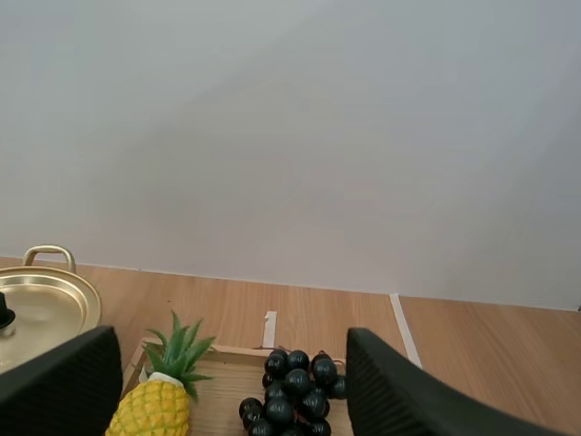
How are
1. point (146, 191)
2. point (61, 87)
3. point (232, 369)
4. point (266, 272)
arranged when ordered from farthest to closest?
point (266, 272) > point (146, 191) > point (61, 87) > point (232, 369)

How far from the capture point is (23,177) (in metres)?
0.495

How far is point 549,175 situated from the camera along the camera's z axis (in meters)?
0.479

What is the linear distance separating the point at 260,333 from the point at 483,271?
1.004 feet

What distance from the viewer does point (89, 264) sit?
552 mm

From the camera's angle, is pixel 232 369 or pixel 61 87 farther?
pixel 61 87

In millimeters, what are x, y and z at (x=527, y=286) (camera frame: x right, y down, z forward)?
(320, 93, 552)

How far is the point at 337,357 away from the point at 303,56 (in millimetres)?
323

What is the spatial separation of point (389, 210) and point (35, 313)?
0.393 meters

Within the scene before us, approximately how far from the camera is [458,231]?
0.515 meters

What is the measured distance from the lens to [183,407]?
0.309 meters

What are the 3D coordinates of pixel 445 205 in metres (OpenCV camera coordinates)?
(0.188, -0.014, 0.500)

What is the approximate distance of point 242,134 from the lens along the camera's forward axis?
465mm

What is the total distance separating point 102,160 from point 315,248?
28.2cm

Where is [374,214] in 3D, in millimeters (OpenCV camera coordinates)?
(103, -4, 507)

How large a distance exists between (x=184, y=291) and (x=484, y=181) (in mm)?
393

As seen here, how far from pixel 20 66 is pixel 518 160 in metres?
0.561

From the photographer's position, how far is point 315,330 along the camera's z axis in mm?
483

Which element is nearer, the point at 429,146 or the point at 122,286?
the point at 429,146

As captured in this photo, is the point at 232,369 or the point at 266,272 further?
the point at 266,272

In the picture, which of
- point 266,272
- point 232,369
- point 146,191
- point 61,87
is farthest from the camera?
point 266,272

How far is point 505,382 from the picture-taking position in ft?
1.427

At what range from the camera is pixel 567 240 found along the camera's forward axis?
0.519m
